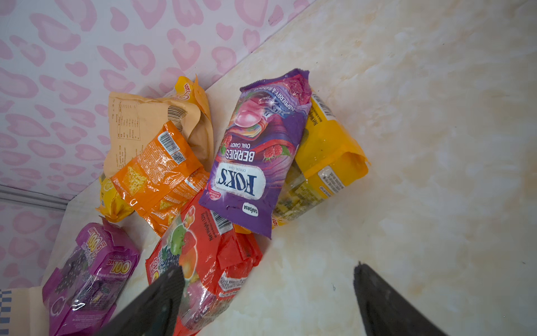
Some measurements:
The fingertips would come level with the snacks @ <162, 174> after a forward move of 18.4cm.
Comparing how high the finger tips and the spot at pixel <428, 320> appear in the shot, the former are higher.
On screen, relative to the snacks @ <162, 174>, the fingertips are lower.
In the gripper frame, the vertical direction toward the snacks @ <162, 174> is down.
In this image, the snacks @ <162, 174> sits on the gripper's left.
